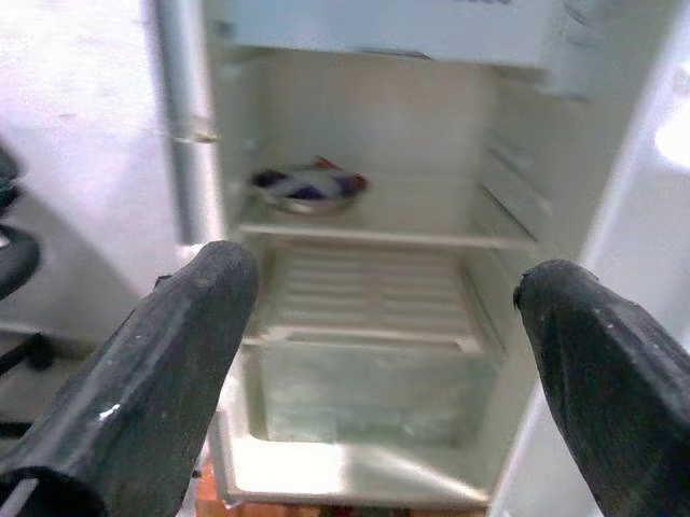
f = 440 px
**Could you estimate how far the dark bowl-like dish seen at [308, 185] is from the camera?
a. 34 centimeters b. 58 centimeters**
b. 58 centimeters

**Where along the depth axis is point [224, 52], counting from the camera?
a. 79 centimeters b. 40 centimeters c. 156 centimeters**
b. 40 centimeters

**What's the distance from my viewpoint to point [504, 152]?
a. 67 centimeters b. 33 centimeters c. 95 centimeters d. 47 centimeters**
a. 67 centimeters

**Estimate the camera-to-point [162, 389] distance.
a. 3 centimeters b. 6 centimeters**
b. 6 centimeters

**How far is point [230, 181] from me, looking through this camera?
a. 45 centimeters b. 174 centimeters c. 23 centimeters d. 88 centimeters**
a. 45 centimeters

